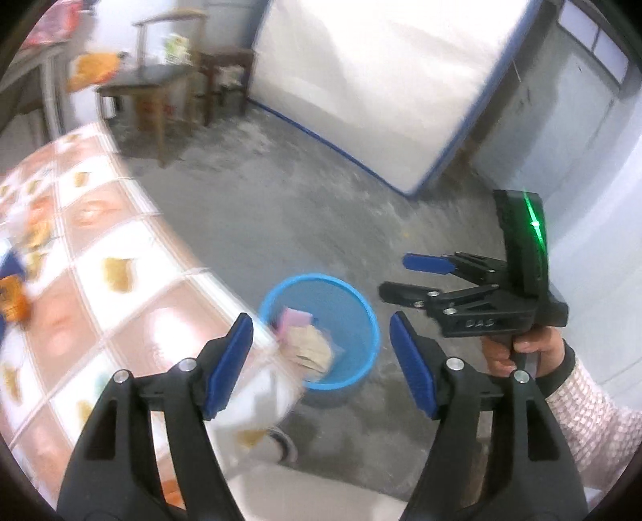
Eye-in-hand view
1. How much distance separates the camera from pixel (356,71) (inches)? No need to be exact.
About 39in from the camera.
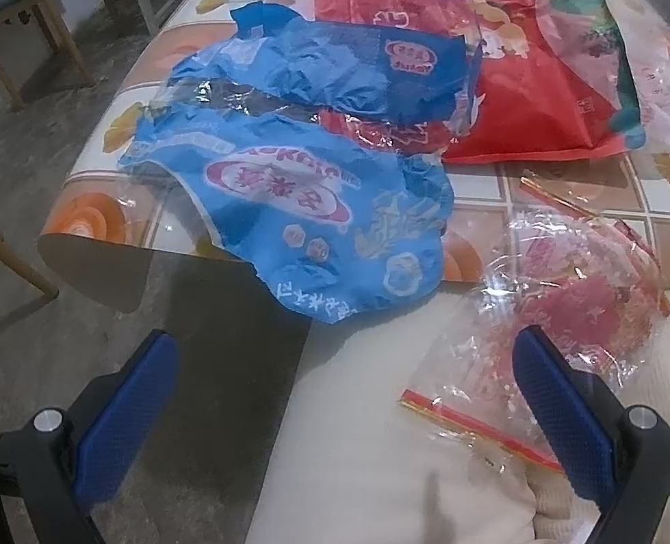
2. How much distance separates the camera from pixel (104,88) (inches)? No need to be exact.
About 45in from the camera.
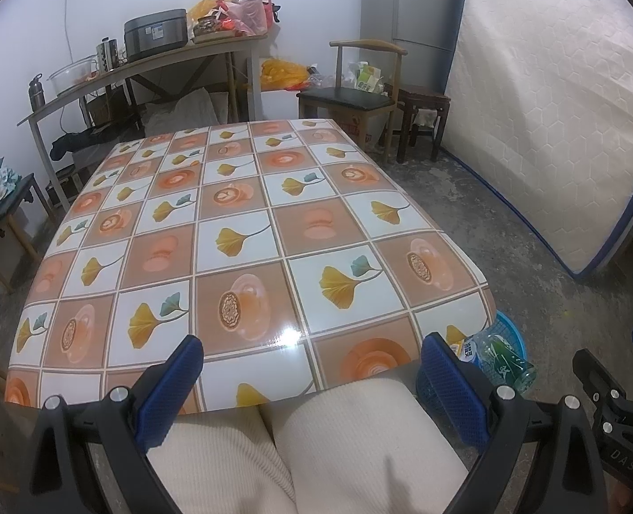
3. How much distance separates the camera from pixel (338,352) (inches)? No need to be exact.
About 9in from the camera.
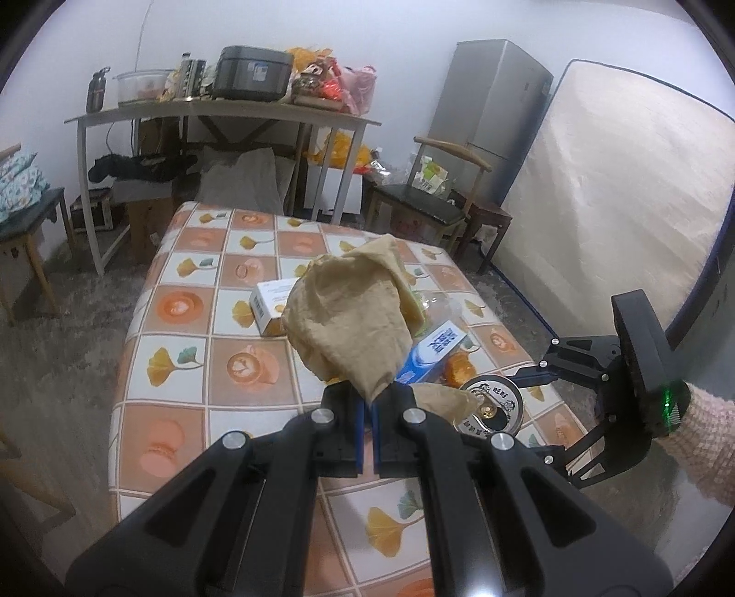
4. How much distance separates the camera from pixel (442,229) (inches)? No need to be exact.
About 45in from the camera.
